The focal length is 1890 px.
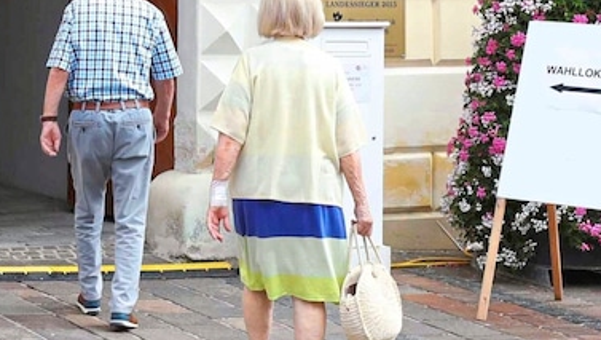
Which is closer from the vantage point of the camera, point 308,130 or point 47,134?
point 308,130

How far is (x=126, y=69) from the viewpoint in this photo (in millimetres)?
8464

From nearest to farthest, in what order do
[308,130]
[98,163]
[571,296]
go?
[308,130], [98,163], [571,296]

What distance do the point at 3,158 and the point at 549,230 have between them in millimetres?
5384

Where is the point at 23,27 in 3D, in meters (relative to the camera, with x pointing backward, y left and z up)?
(-13.60, 2.00, 1.02)

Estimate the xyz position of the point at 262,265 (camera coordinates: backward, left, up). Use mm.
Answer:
(-7021, 142, -355)

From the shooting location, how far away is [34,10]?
13377mm

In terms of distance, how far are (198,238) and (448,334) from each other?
2203 mm

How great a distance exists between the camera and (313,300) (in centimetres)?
700

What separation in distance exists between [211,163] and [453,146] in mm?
1390

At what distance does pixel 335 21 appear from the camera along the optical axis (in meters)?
10.8

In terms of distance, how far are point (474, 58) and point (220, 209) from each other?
392cm

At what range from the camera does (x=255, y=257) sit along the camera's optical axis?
7052 mm

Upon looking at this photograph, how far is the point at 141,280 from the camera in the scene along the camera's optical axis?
1002 centimetres

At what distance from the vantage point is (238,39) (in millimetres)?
10823

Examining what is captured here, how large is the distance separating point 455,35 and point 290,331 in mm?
3386

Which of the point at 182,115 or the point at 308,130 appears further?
the point at 182,115

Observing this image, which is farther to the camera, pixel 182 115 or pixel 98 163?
pixel 182 115

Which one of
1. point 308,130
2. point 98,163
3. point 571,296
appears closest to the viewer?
point 308,130

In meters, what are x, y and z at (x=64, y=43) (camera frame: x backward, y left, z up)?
(-8.44, 1.05, 0.56)

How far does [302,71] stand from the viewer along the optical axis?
22.9ft

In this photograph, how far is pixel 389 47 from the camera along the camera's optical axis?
11372 millimetres

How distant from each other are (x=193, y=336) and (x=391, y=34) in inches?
135
